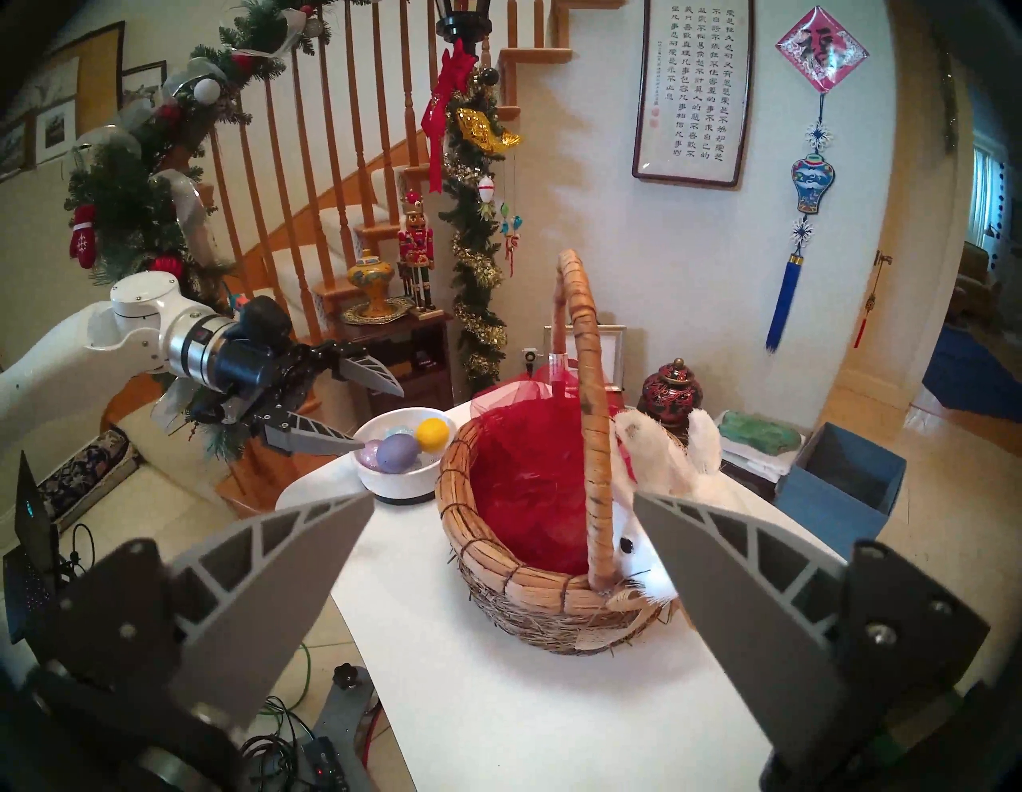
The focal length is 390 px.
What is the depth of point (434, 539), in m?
0.410
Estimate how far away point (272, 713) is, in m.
0.798
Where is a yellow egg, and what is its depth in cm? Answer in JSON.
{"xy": [431, 433], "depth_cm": 46.1}
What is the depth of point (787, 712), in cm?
5.0
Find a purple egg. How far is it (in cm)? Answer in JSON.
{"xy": [399, 452], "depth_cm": 41.4}
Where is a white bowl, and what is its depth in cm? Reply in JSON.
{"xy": [395, 488], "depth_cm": 42.9}
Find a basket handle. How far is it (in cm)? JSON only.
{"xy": [573, 292], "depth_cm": 22.3}
